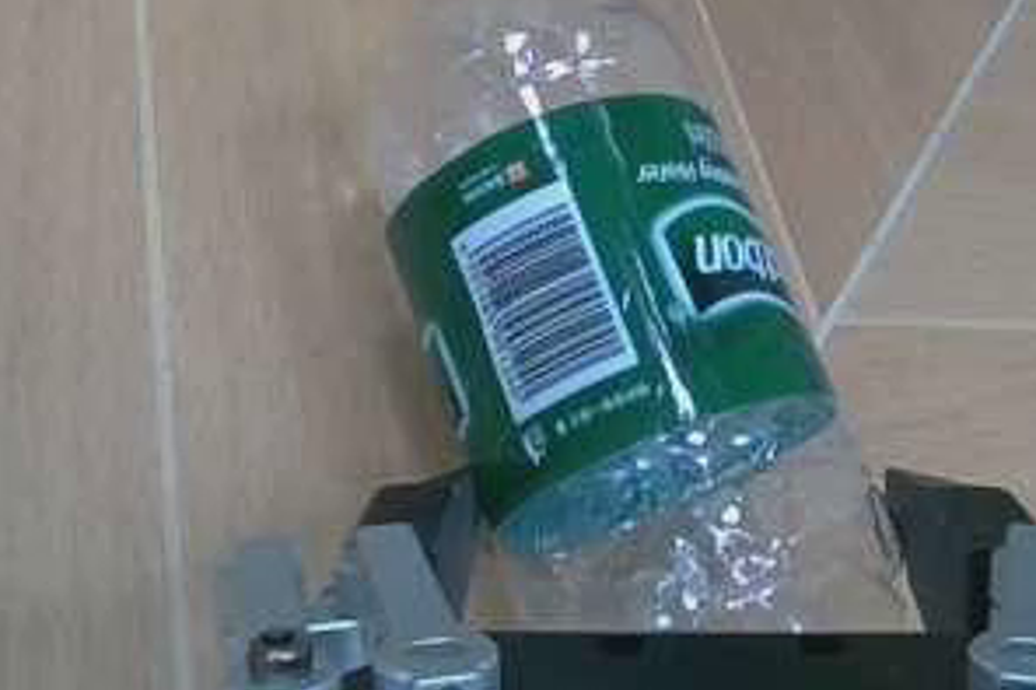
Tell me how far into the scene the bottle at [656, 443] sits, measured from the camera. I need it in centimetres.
18.7 cm

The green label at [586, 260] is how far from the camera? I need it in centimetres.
19.8 cm

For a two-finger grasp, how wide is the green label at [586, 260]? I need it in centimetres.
5.4 cm

